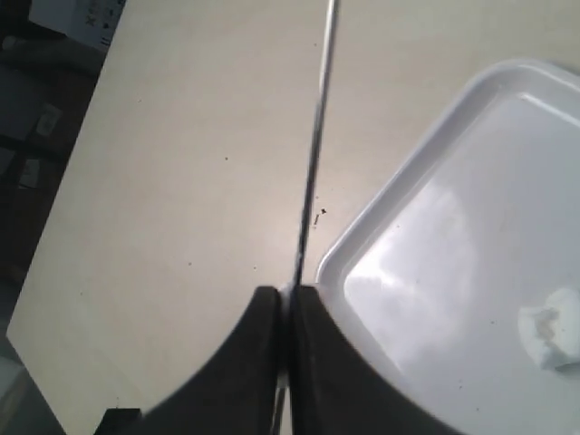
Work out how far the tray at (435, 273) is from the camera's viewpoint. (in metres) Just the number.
0.254

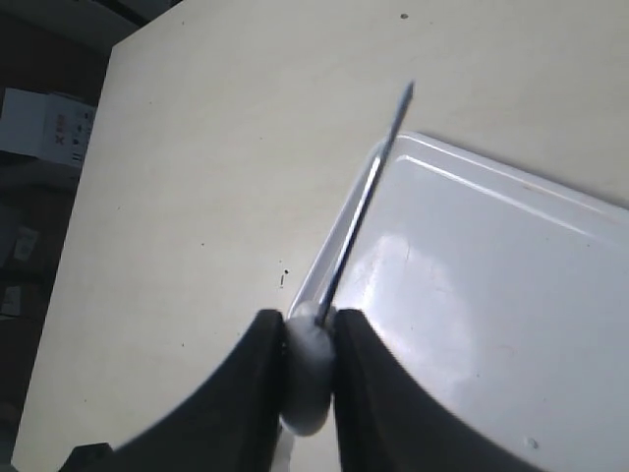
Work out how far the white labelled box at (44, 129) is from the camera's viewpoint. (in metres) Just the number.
1.374

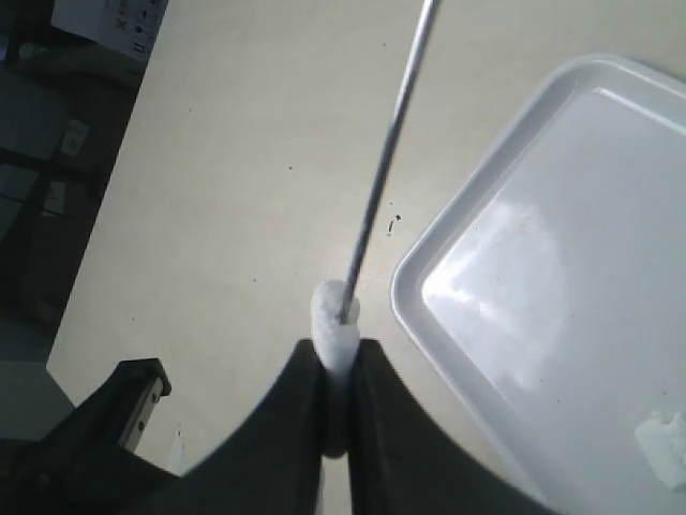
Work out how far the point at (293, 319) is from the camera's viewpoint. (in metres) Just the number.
0.417

